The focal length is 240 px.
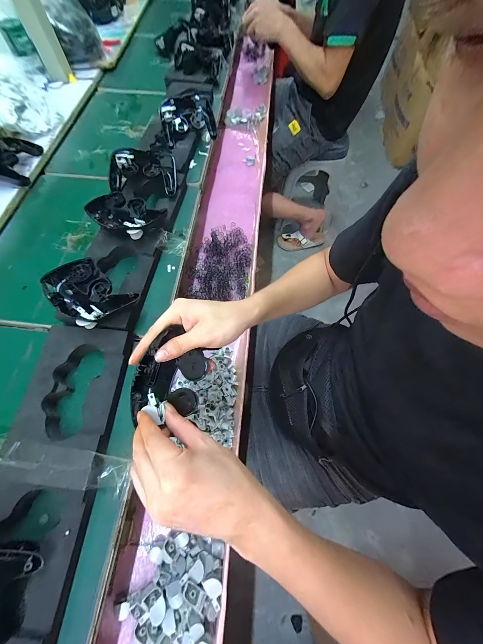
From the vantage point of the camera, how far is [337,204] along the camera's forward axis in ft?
5.961

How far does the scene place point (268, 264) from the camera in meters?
1.531

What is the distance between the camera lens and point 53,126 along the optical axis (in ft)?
2.171

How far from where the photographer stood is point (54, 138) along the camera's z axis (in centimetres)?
65.2

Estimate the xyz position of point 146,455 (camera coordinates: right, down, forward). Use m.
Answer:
(-0.088, 0.124, 0.207)

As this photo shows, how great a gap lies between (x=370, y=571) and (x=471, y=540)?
111 millimetres

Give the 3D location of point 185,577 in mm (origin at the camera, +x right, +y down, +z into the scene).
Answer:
(-80, 368, 312)

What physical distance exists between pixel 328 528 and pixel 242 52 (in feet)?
6.648

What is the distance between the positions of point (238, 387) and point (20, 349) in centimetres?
39.0

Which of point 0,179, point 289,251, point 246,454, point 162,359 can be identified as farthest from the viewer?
point 289,251

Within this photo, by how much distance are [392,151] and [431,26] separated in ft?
1.890

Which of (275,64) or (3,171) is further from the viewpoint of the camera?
(275,64)

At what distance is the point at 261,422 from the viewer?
20.17 inches

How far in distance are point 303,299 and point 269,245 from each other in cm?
116.6

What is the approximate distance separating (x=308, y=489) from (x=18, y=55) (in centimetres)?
136.8

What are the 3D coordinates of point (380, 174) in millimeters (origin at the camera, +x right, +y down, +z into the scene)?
(984, -1033, 1830)

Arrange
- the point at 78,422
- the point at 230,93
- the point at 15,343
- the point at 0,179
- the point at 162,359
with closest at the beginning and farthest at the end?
1. the point at 162,359
2. the point at 78,422
3. the point at 15,343
4. the point at 0,179
5. the point at 230,93

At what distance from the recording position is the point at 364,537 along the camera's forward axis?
0.863 metres

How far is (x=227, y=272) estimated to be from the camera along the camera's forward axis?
589mm

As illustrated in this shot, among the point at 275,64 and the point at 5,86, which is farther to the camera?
the point at 275,64

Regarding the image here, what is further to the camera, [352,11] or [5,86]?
[352,11]

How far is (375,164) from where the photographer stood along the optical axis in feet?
5.923

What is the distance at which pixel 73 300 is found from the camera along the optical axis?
0.387m
